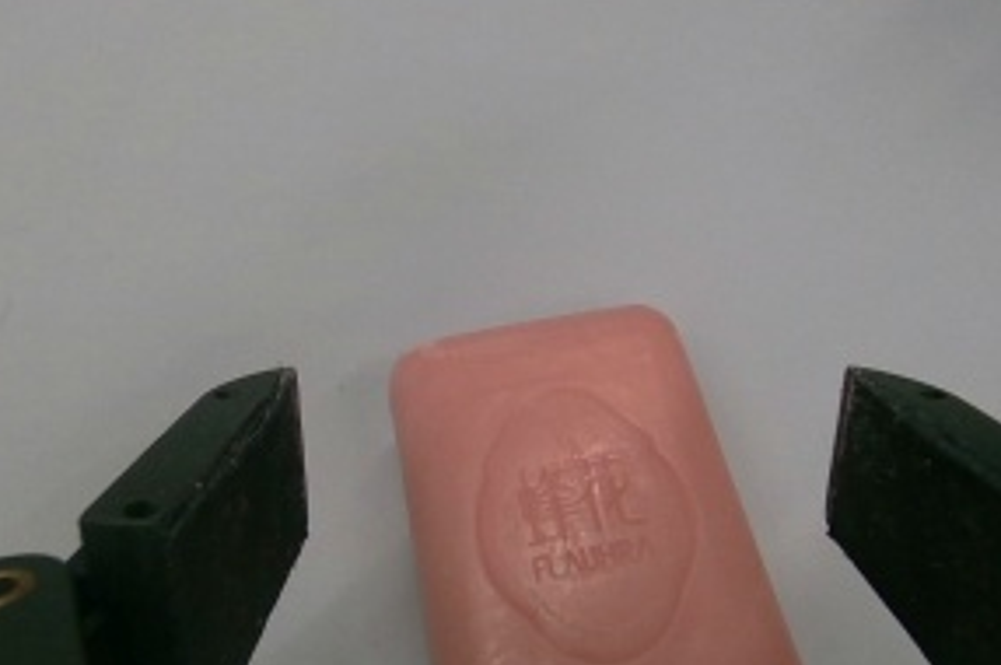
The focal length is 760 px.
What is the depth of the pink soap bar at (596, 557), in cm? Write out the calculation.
Actual size ≈ 5.0 cm
Edge pixels: (424, 586), (752, 532)
Size in the image = √((752 - 424)² + (586 - 532)²) = 332 px
Distance from the camera = focal length × actual size / size in the image = 760 × 5.0 / 332 = 11.4 cm
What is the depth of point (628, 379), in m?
0.13
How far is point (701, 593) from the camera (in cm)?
11.0
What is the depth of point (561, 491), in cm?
11.8
